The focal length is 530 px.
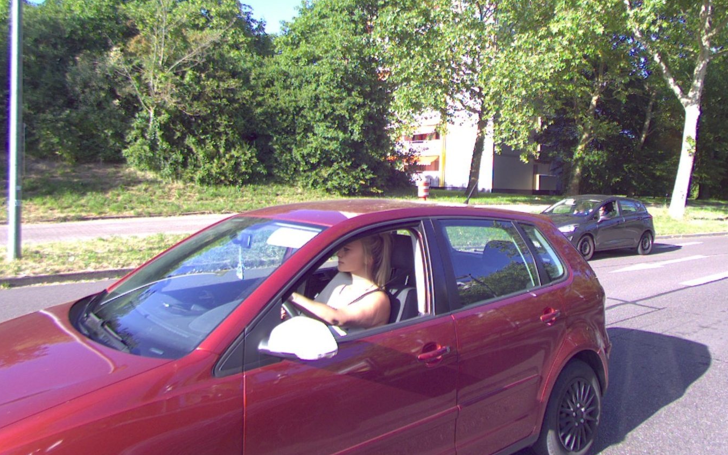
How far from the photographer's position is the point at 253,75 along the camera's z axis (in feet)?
72.5

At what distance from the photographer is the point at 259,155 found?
872 inches

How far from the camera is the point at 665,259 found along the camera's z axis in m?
11.9

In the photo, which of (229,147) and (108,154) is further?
(229,147)

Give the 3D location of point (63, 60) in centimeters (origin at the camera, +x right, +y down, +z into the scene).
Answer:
(-1196, -641, 2121)

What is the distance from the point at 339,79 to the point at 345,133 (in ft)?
7.38

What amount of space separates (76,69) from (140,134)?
4.05m

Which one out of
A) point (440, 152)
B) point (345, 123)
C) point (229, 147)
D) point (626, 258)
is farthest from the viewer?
point (440, 152)

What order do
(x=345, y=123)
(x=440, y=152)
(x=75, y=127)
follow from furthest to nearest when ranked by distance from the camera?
(x=440, y=152), (x=345, y=123), (x=75, y=127)

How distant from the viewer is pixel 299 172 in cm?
2205

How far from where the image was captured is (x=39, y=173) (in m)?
17.6

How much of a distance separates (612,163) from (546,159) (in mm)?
5935

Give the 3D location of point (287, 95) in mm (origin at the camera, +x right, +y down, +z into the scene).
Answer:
(-3190, -5293, 22067)

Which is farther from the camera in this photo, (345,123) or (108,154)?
(345,123)

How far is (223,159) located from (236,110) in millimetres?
2543

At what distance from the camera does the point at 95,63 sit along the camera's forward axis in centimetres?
2002

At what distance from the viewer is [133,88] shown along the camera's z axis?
19.4 m

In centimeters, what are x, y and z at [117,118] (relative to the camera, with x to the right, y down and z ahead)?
(-897, -382, 1944)

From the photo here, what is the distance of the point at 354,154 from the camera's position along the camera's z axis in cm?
2326

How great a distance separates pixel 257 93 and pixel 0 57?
8849mm

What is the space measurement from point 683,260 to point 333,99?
15074 mm

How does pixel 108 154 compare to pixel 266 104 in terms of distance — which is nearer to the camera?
pixel 108 154

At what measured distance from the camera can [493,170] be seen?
146ft
